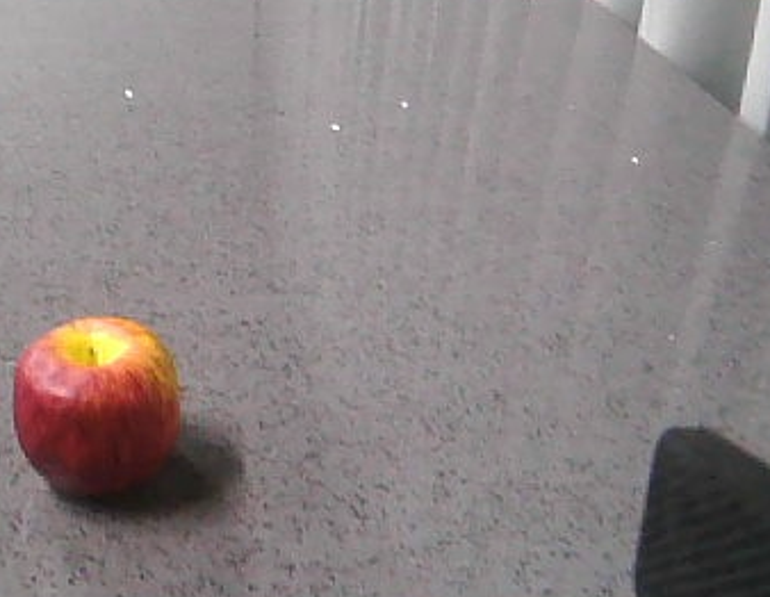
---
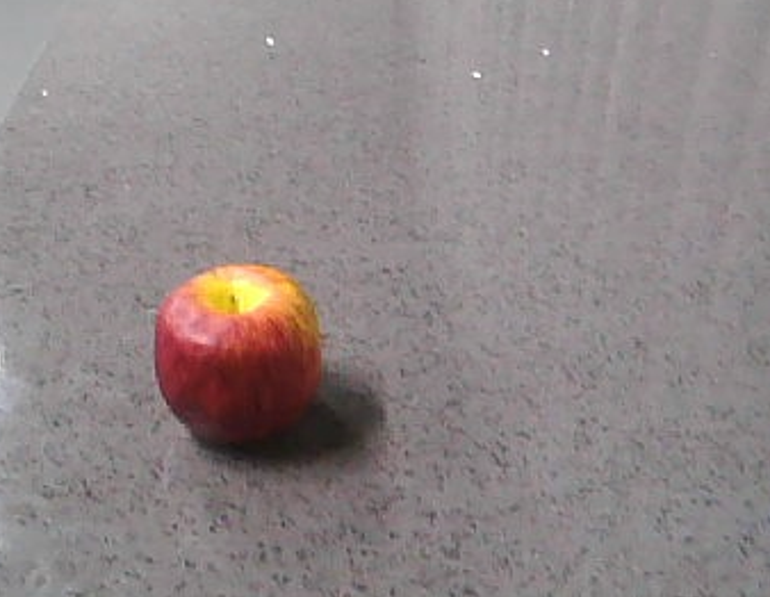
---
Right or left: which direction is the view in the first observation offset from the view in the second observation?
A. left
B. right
B.

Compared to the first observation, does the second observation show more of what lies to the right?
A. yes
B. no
B.

